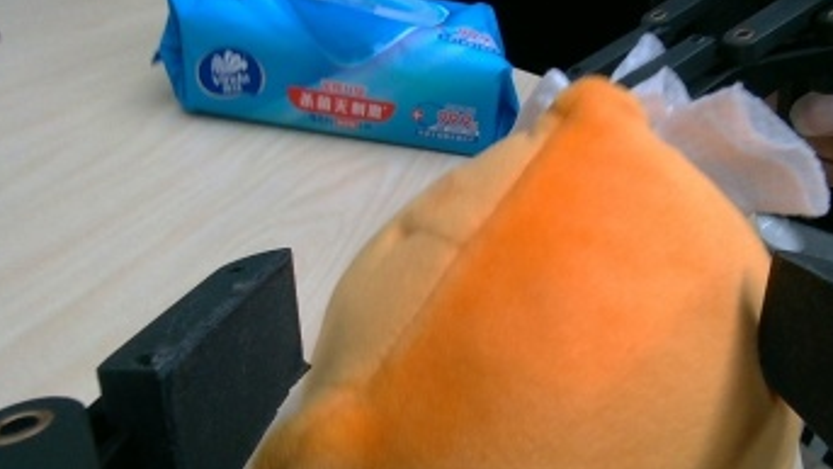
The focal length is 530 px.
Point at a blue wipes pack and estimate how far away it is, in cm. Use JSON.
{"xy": [304, 49], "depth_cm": 29.0}
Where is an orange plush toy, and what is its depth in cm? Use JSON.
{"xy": [540, 397], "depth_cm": 8.6}
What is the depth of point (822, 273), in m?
0.08
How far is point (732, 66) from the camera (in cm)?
13.8
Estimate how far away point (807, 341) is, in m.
0.08
